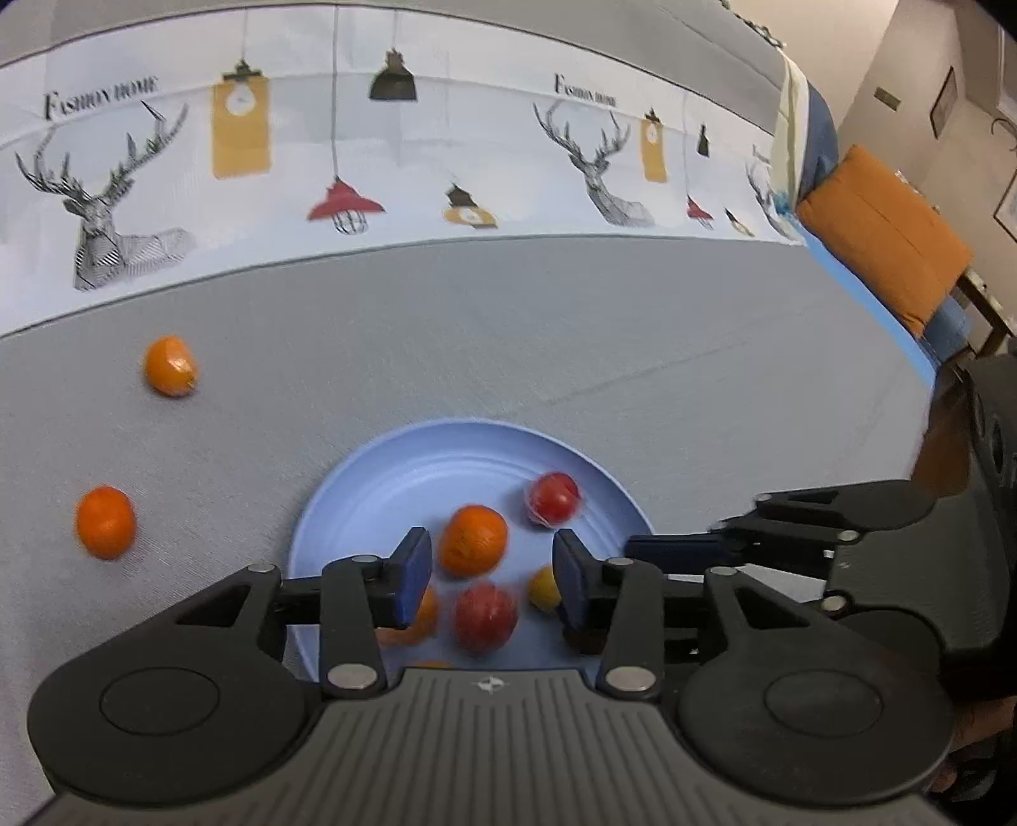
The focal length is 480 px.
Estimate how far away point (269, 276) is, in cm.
34.5
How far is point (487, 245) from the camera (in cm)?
46.0
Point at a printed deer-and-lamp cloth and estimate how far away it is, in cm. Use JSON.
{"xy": [356, 145], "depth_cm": 41.8}
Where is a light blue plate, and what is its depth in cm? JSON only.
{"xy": [407, 483], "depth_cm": 25.7}
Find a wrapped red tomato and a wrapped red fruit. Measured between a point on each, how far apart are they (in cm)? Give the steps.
Wrapped red tomato: at (555, 499), depth ≈ 25.8 cm
Wrapped red fruit: at (487, 620), depth ≈ 20.2 cm
Gap across the image ≈ 6.0 cm
Depth gap = 25.8 - 20.2 = 5.6 cm
Distance = √(gap across the image² + depth gap²) = √(6.0² + 5.6²) = 8.2 cm
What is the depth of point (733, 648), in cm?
6.3
